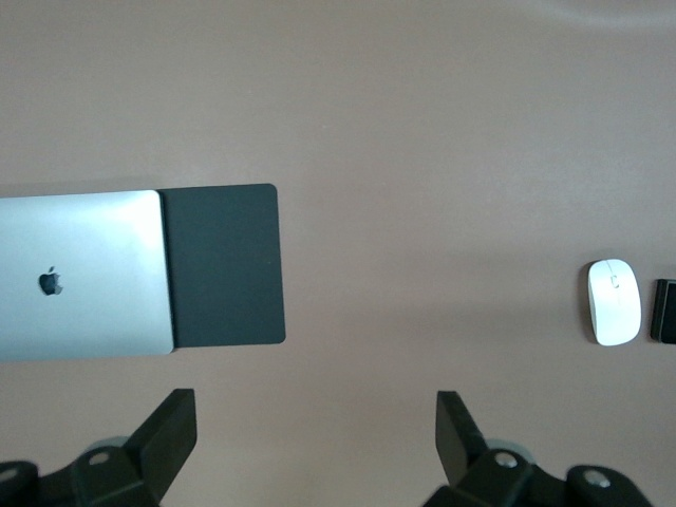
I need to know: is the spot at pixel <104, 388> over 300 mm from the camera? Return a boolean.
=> True
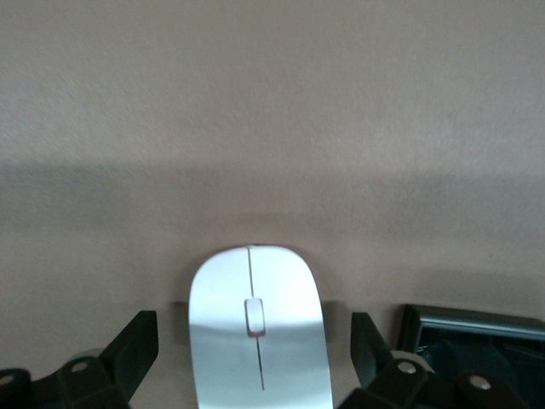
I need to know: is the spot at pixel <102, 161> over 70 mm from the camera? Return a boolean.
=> True
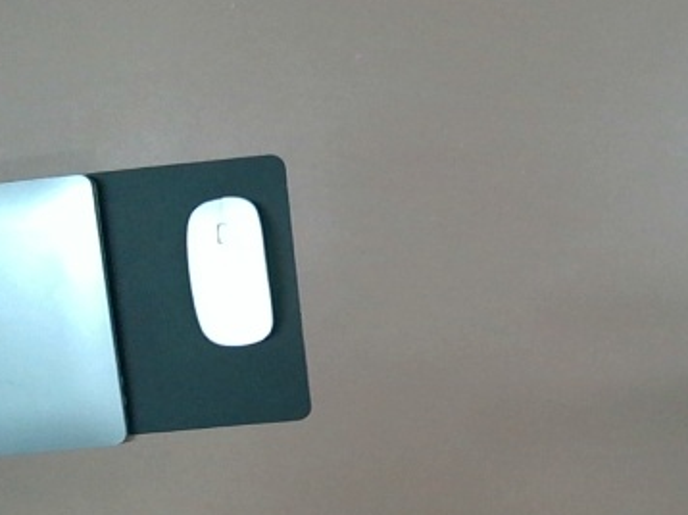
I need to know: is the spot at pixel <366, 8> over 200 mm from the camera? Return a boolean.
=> True
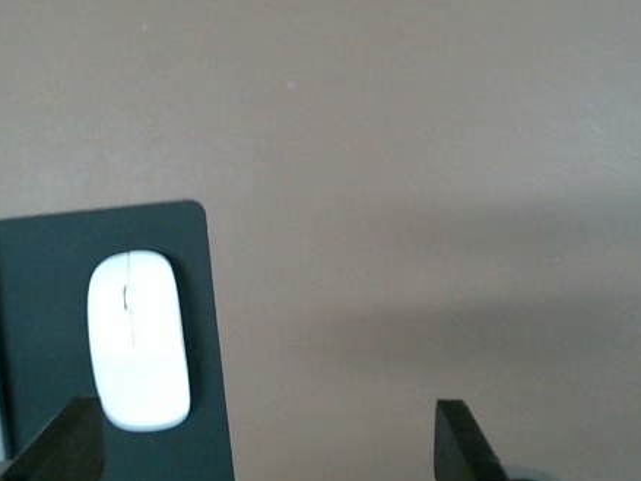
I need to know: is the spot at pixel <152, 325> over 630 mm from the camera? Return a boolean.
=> False
